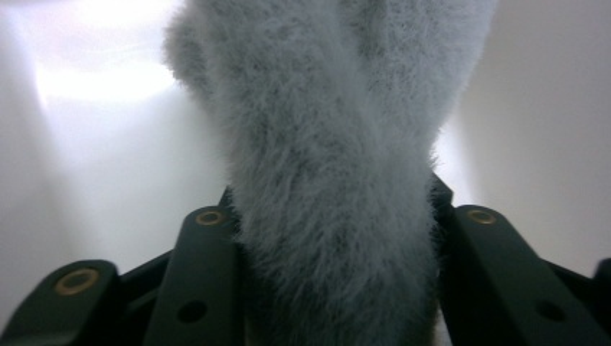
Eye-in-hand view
**From the camera's point of view, which is nearer: the spot at [278, 121] or the spot at [487, 68]?**
The spot at [278, 121]

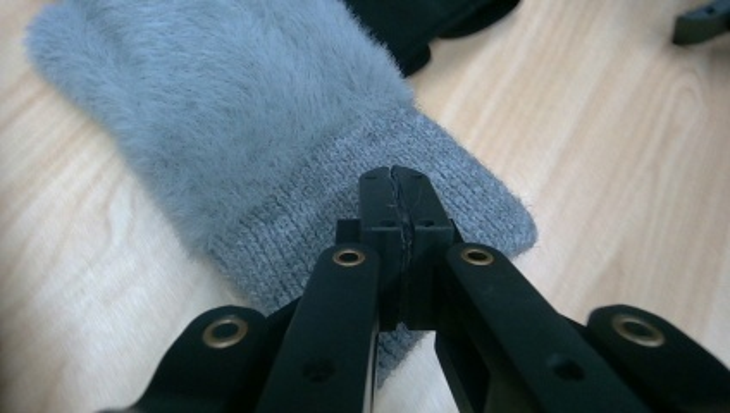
**From the camera's point of view, which is nearer: the spot at [243, 193] or the spot at [617, 186]?**
The spot at [243, 193]

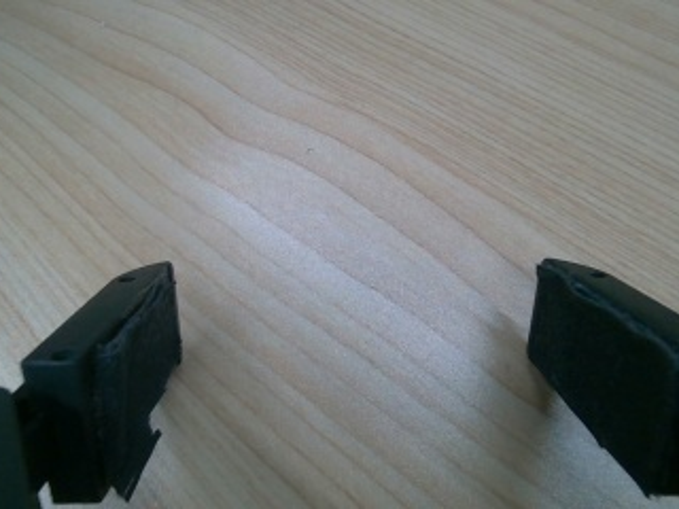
**From the camera's point of view, which is nearer: the spot at [554, 242] or the spot at [616, 77]?**
The spot at [554, 242]

